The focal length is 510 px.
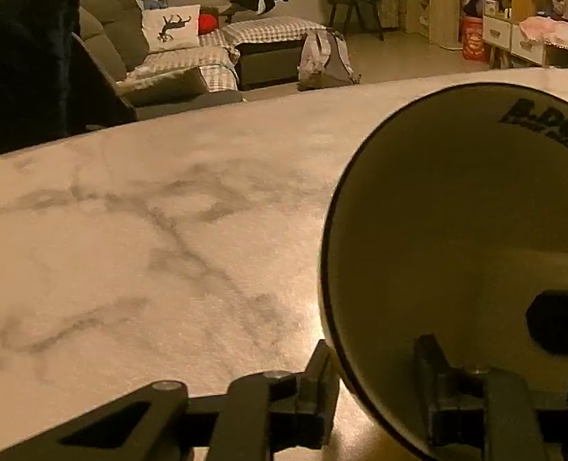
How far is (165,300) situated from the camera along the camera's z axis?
25.9 centimetres

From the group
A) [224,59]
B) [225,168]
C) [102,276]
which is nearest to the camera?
[102,276]

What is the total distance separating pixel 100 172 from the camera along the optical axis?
417 mm

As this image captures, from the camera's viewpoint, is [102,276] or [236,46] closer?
[102,276]

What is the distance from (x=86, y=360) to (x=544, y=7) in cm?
345.9

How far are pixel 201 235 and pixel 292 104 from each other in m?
0.248

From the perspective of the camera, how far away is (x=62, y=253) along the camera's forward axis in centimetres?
31.1

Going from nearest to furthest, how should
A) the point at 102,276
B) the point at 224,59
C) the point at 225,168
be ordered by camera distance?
the point at 102,276 → the point at 225,168 → the point at 224,59

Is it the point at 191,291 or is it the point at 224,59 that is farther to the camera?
the point at 224,59

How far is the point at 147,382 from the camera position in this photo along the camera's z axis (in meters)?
0.211

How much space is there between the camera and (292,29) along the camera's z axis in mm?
3079

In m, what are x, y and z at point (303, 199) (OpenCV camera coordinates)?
(0.013, -0.021, 0.336)

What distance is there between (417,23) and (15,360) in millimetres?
4726

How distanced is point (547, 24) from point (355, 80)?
1255 millimetres

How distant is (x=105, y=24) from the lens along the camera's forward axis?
7.589 ft

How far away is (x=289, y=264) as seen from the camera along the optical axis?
274 millimetres

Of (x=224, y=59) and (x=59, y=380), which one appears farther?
(x=224, y=59)

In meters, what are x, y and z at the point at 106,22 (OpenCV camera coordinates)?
(-0.934, -1.034, 2.325)

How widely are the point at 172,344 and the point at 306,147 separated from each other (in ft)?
0.744

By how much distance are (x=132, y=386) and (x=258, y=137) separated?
0.277 metres

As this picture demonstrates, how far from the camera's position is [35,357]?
0.230 metres

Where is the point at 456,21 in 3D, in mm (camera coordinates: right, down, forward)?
(1359, -1737, 3770)

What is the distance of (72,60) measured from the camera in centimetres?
102.7
